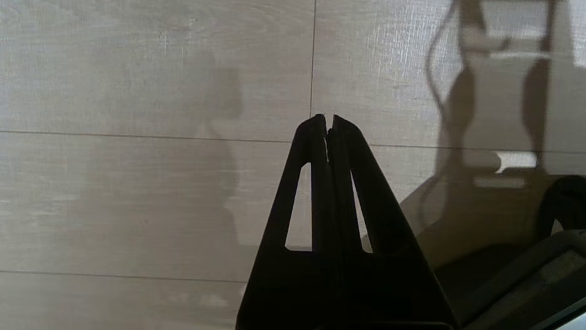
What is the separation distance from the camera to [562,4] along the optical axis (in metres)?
0.454

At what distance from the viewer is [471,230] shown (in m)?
0.539

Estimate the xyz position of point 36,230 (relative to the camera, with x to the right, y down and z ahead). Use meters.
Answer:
(-0.348, 0.088, 0.554)

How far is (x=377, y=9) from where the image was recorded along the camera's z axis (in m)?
0.460

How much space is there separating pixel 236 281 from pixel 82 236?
21.6 centimetres

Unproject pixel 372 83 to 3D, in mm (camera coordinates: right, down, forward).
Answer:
(95, -98, 486)

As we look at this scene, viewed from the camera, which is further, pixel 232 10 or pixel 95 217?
pixel 95 217

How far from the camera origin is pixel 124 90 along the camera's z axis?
1.618ft

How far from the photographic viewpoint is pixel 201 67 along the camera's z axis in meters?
0.484

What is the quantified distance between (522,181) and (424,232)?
13.7 cm

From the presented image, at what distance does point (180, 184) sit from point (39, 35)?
0.243 metres

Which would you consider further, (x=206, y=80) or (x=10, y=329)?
(x=10, y=329)

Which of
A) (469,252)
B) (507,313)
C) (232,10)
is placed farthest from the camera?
(469,252)

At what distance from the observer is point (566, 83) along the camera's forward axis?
480mm

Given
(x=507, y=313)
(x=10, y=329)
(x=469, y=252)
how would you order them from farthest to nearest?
(x=10, y=329), (x=469, y=252), (x=507, y=313)

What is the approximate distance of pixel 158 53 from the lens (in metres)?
0.479

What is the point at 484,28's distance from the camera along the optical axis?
46.3cm

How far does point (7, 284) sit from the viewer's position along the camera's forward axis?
582mm

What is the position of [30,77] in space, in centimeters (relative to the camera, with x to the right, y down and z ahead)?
(-32.0, -10.7, 49.1)

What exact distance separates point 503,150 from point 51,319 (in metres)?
0.661

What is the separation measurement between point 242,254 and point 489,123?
356 millimetres

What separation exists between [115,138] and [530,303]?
47.0 cm

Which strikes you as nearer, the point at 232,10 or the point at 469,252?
the point at 232,10
